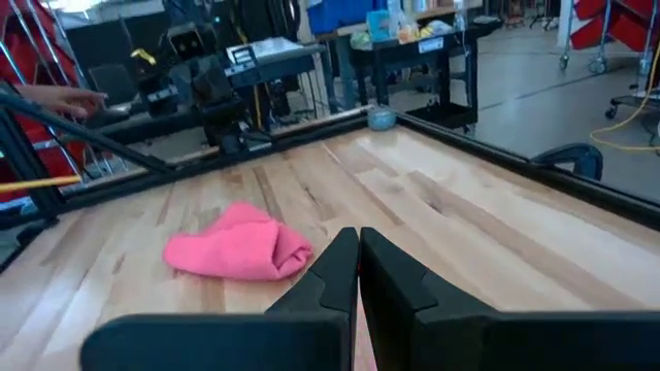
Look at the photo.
The distance from the camera to pixel 413,111 is 3.06 metres.
Looking at pixel 569,215 and pixel 622,59, the camera sits closer to pixel 569,215.
Along the camera's viewing axis, pixel 290,107 is 3.78 metres out.
From the camera's viewpoint, the farther of pixel 441,105 and pixel 565,167 is pixel 441,105.
The real-world distance between pixel 54,305 and pixel 569,215 is approximately 0.59 metres.
A string stretched from pixel 565,167 to pixel 290,107 would measure 3.54 metres.
